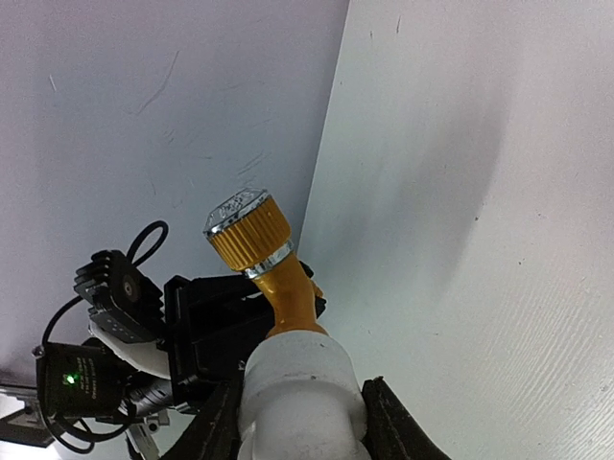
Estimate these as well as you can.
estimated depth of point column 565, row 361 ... 16.8 centimetres
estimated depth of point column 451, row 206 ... 28.6 centimetres
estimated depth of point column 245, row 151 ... 53.1 centimetres
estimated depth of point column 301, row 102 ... 52.4 centimetres
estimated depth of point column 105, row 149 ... 44.8 centimetres
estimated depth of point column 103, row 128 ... 43.4 centimetres
